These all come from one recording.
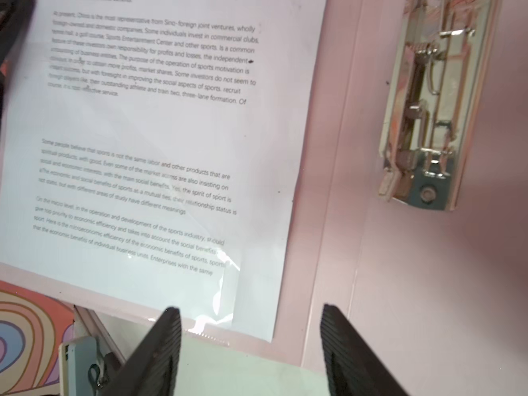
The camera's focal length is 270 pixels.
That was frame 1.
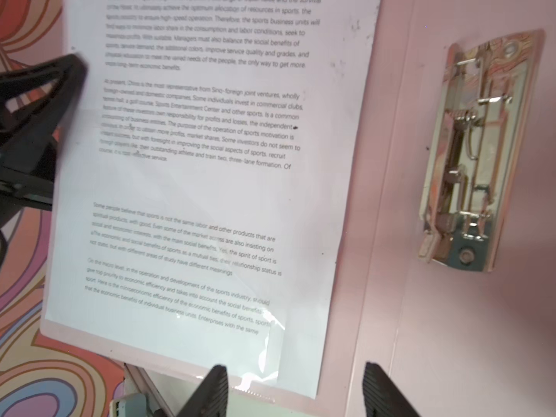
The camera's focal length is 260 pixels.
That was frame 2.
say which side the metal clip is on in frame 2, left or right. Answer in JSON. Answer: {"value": "right"}
